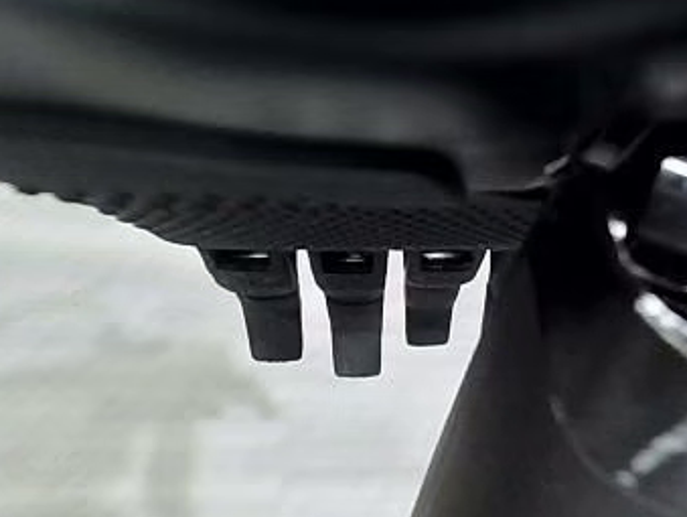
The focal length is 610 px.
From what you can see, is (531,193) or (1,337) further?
(1,337)

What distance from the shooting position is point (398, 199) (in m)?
0.076

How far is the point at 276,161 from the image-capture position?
0.067 metres

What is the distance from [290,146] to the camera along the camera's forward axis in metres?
0.063

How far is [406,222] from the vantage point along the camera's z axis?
0.288ft

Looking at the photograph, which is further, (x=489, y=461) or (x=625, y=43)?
(x=489, y=461)

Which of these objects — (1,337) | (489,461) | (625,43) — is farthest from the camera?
(1,337)

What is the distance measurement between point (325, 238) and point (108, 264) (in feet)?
1.810

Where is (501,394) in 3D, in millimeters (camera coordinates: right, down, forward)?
(18, 15, 66)

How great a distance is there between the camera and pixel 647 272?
0.181 ft

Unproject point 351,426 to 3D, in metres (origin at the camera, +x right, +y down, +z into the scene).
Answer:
(0.009, 0.171, 0.614)

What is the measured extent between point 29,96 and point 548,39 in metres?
0.046

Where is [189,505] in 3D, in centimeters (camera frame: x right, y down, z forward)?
(-13.7, 22.5, 56.6)

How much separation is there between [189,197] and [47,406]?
555mm

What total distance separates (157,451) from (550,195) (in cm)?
57.0

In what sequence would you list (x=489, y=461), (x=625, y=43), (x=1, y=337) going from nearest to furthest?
(x=625, y=43) < (x=489, y=461) < (x=1, y=337)

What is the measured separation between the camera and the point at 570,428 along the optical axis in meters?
0.057

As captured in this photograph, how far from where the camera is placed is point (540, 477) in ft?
0.197

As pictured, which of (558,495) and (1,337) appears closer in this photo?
(558,495)

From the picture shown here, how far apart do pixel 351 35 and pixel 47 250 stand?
24.16 inches

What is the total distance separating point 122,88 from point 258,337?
0.443 ft

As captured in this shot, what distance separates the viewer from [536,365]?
6.1cm

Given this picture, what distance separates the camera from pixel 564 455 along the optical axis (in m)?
0.057
